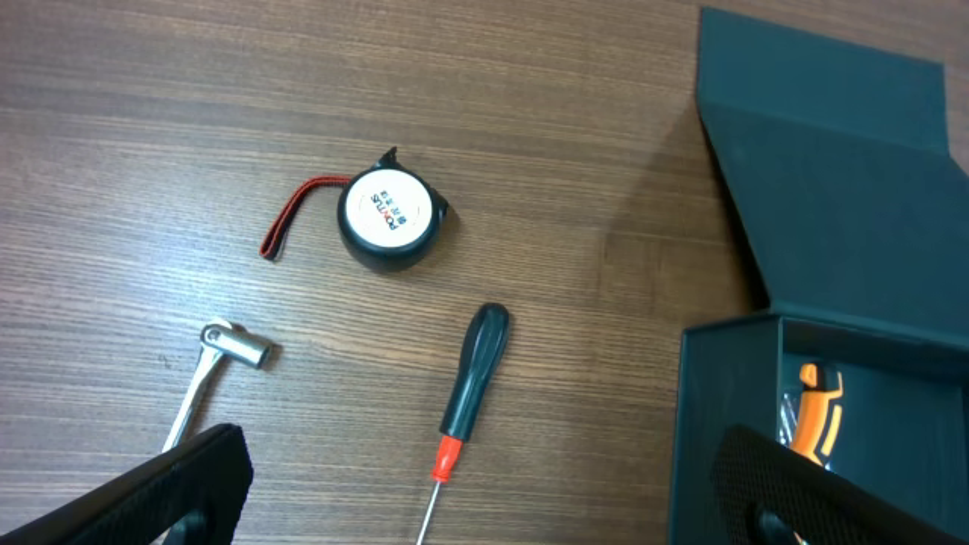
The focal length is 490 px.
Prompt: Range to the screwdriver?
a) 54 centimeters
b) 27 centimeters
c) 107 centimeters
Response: b)

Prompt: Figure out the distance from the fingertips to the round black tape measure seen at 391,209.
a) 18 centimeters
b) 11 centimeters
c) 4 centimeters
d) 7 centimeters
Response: a)

